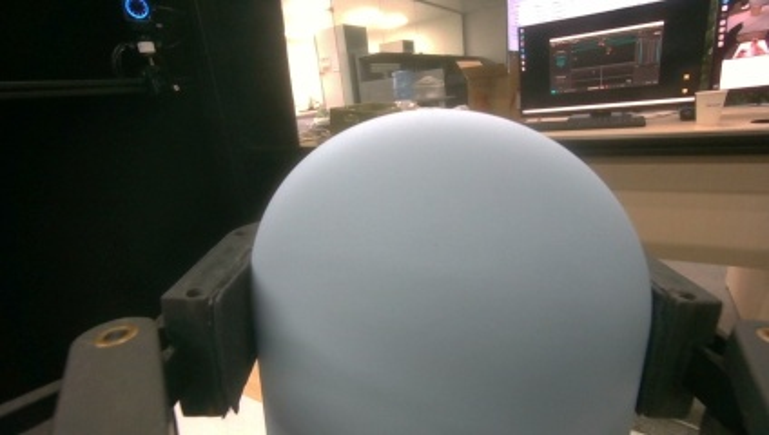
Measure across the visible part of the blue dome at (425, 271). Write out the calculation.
Real size: about 7.4 cm
Opposite edges: (253, 271), (648, 271)
Apparent size = 648 - 253 = 395 px
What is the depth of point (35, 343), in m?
1.046
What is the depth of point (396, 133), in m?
0.075
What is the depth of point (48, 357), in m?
1.070
